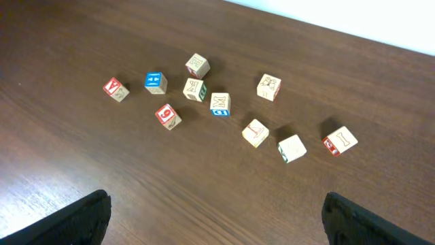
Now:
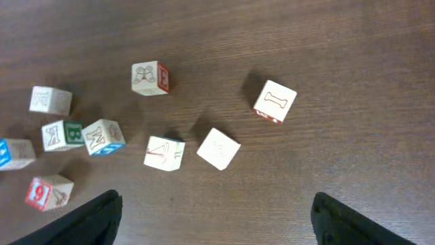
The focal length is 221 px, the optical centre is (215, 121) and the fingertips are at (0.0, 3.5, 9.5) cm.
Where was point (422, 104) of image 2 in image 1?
[434, 194]
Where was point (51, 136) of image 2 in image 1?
[191, 86]
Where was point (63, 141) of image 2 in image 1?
[197, 93]
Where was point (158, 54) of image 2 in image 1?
[277, 75]
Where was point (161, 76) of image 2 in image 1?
[276, 89]
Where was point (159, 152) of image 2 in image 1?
[255, 130]
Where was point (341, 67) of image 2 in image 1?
[392, 144]
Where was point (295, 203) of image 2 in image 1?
[319, 207]
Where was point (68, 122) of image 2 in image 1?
[203, 84]
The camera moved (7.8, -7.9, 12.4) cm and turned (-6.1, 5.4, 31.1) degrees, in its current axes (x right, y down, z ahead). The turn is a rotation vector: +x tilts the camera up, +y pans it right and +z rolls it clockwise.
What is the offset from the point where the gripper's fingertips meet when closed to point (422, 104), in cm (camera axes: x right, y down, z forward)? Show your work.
Match in image 1: (434, 194)
Lens distortion: small
Without the rotation = (434, 194) rotated by (6.1, -5.4, -31.1) degrees = (396, 58)
Parallax in y = 58 - 104 = -46 px
Pixels from centre = 58 - 121 = -63 px
Depth = (focal length * move down - pixels from centre * move ahead) / parallax = (221 * (-7.9) - (-63) * 12.4) / (-46) = (-1745.9 - (-781.2)) / (-46) = -964.7 / (-46) = 21.0 cm
Right of the camera ~ 19.9 cm
Down from the camera ~ -1.7 cm
From the fingertips = (right, down, depth) - fingertips = (19.9, -1.7, 21.0) - (0.0, 3.5, 9.5) = (19.9, -5.2, 11.5) cm
If I closed now, would that point be between the fingertips? no
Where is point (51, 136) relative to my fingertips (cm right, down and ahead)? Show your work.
Match in image 1: (191, 86)
Lens distortion: small
Without the rotation = (191, 86) rotated by (6.1, -5.4, -31.1) degrees = (148, 86)
Parallax in x = 148 - 51 = 97 px
Pixels from centre = 148 - 215 = -67 px
Depth = (focal length * move right - pixels from centre * move ahead) / parallax = (221 * 7.8 - (-67) * 12.4) / 97 = (1723.8 - (-830.8)) / 97 = 2554.6 / 97 = 26.3 cm
Right of the camera ~ -19.7 cm
Down from the camera ~ 1.8 cm
From the fingertips = (right, down, depth) - fingertips = (-19.7, 1.8, 26.3) - (0.0, 3.5, 9.5) = (-19.7, -1.7, 16.8) cm
If I closed now, would that point be between the fingertips? no
